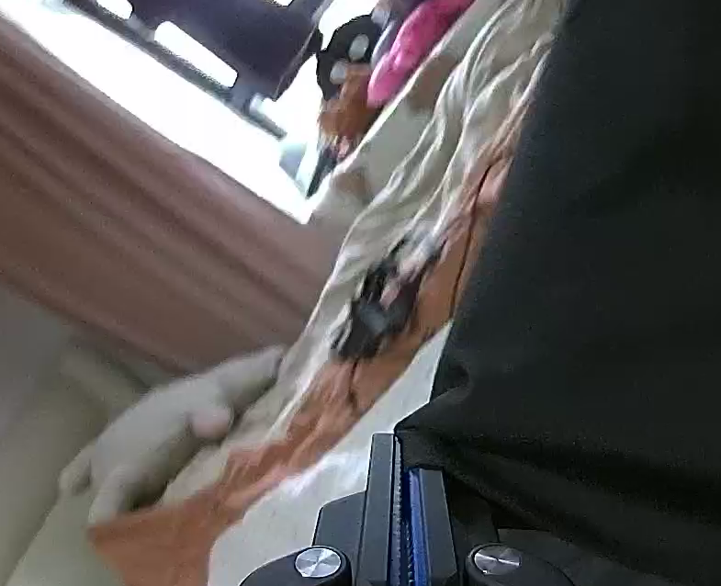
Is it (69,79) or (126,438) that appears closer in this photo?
(126,438)

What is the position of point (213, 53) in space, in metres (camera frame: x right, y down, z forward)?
(-0.489, -0.783, 1.698)

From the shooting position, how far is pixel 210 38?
167.9cm

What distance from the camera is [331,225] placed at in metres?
1.583

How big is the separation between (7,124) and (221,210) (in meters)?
0.762

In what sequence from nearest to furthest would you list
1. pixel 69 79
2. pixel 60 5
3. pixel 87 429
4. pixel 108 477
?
pixel 108 477 < pixel 69 79 < pixel 87 429 < pixel 60 5

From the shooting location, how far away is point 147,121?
144.6 centimetres

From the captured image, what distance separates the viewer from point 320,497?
0.724 meters

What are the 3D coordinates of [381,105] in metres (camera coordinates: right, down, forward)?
(0.060, -0.575, 1.667)

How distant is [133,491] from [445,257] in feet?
2.685

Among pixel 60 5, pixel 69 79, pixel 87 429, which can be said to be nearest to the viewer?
pixel 69 79

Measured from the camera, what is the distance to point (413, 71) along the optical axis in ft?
4.893

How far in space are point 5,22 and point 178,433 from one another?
1.337 m

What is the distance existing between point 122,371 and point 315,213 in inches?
33.88

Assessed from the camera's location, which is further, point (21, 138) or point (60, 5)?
point (60, 5)

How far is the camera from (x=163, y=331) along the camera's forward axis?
1717mm

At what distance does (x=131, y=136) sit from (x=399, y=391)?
1.148 metres

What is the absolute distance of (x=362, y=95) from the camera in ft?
5.795

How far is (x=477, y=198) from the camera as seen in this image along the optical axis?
670 mm

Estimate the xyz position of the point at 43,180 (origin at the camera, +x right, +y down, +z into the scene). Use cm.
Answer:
(-96.6, -34.4, 150.3)

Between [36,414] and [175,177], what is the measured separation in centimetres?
86.2

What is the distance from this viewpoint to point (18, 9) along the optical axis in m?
1.810
